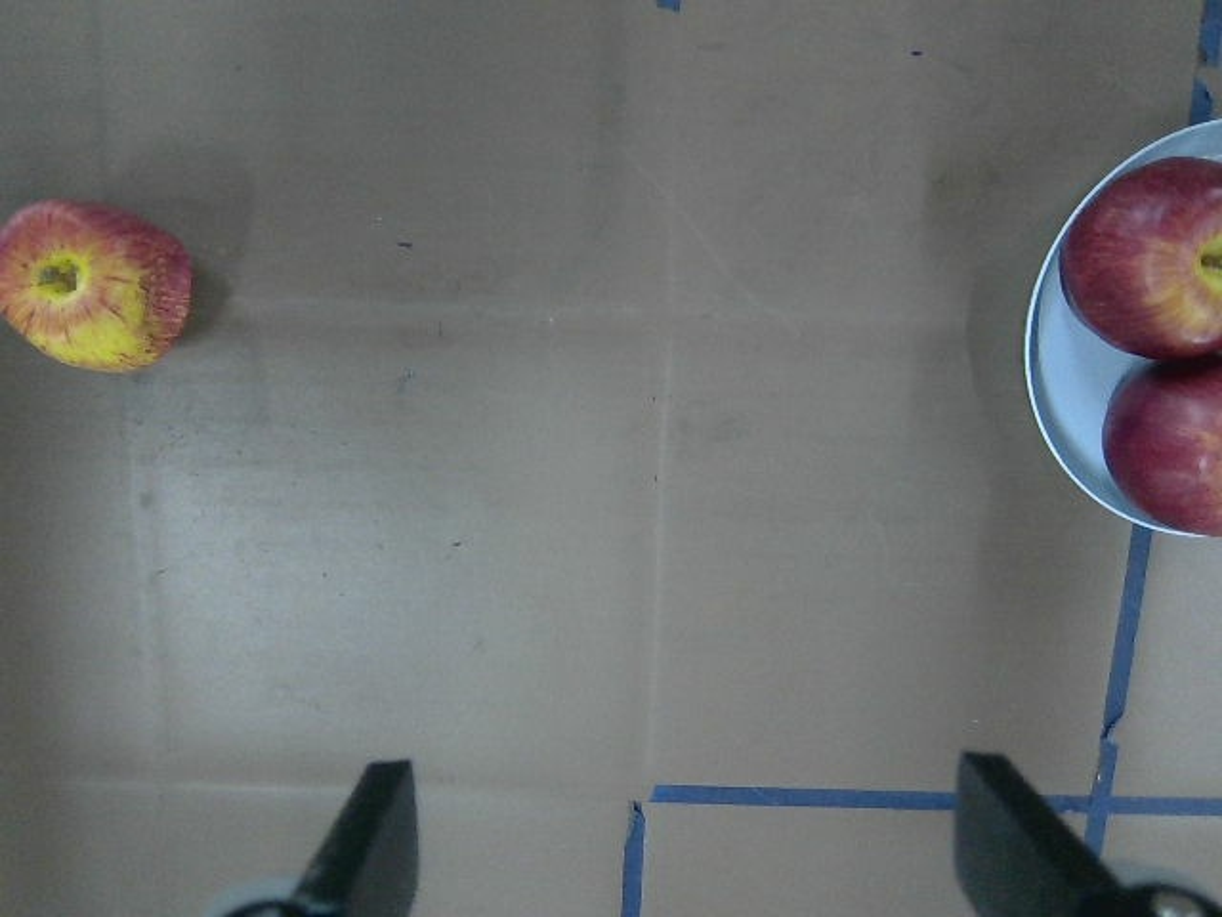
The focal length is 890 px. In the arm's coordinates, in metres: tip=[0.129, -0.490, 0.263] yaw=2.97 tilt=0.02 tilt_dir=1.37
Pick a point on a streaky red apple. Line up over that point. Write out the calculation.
Streaky red apple: pixel (1142, 247)
Spot straight below the gripper: (645, 515)
Offset right in the image ≈ 0.185 m
Offset up in the image ≈ 0.109 m
Image right, in the arm's axes = (cos(yaw), sin(yaw)) = (cos(2.97), sin(2.97)) = (-0.985, 0.171)
Image up, in the arm's axes = (-sin(yaw), cos(yaw)) = (-0.171, -0.985)
Move = offset right * image right + offset up * image up = 0.185 * (-0.985, 0.171) + 0.109 * (-0.171, -0.985) = (-0.201, -0.076) m
Target = tip + move = (0.129, -0.490) + (-0.201, -0.076) = (-0.072, -0.566) m
Length of the move = sqrt((-0.201)^2 + (-0.076)^2) = 0.215 m
Lined up before moving (within 0.02 m)? 0.215 >= 0.02, so no
